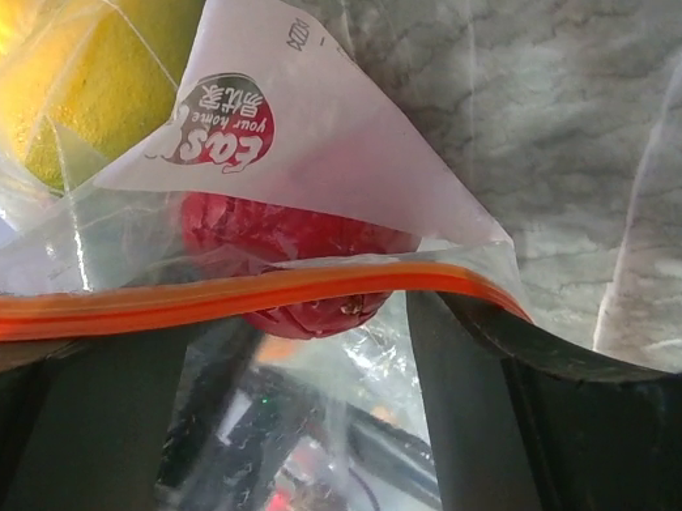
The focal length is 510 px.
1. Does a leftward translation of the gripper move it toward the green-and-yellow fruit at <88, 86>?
yes
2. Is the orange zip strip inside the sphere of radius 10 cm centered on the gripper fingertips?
yes
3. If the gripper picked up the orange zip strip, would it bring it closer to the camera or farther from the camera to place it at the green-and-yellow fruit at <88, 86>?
farther
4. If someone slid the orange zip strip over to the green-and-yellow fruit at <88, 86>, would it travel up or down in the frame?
up
